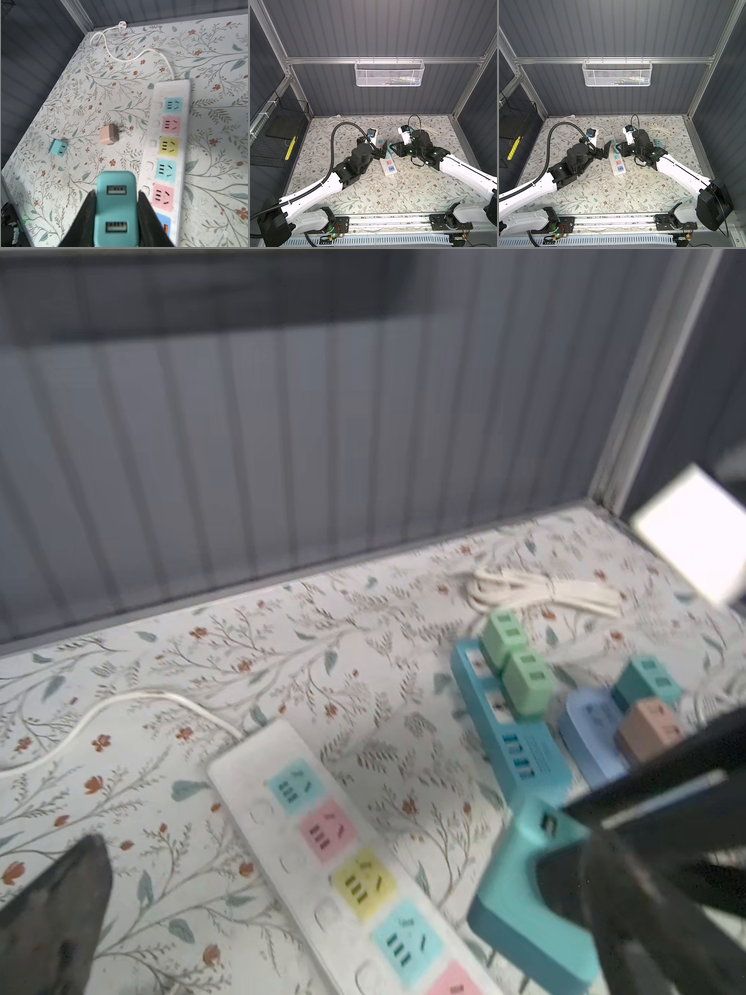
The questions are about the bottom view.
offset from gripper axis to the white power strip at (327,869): Left 0.010 m, down 0.225 m.
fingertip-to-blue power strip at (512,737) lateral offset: Right 0.148 m.
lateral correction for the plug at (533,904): Right.
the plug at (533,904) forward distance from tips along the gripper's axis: 0.034 m.
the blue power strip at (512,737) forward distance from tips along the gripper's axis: 0.252 m.
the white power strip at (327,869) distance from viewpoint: 0.333 m.
